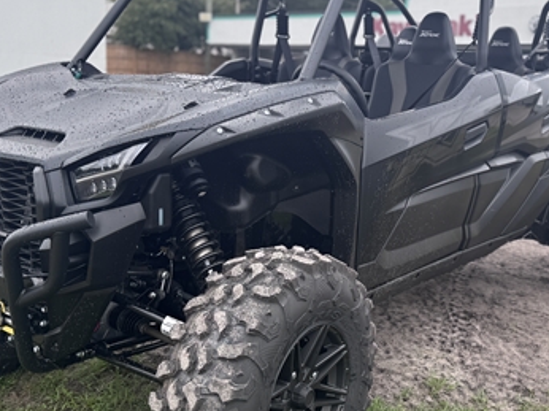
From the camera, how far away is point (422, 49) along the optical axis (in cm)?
421

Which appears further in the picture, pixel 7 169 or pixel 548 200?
pixel 548 200

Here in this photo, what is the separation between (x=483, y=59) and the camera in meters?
4.06

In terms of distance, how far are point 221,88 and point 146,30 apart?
3486 cm

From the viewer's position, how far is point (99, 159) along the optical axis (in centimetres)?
253

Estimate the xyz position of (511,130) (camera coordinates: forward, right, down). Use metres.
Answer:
(4.18, 1.31, -0.41)

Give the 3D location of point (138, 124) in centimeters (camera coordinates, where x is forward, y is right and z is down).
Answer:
(263, -45, -27)

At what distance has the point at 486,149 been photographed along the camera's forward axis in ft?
13.1

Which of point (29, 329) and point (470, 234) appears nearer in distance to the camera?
point (29, 329)

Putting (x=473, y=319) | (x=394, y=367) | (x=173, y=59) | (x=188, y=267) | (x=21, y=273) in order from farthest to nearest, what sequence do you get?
(x=173, y=59) > (x=473, y=319) > (x=394, y=367) > (x=188, y=267) > (x=21, y=273)

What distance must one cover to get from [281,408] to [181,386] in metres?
0.38

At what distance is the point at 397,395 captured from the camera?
3560 millimetres

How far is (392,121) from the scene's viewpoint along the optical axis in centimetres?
339

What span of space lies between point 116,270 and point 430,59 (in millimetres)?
2358

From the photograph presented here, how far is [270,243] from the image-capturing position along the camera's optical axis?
135 inches

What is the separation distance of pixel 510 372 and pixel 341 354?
58.3 inches

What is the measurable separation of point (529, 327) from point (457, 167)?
4.37ft

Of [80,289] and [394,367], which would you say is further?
[394,367]

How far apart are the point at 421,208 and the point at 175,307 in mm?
1286

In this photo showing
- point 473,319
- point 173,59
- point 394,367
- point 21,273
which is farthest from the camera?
point 173,59

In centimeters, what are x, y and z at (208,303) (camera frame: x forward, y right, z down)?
(252, -21, 32)

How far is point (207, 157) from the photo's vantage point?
302 centimetres

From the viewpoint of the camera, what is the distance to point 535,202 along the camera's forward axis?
185 inches
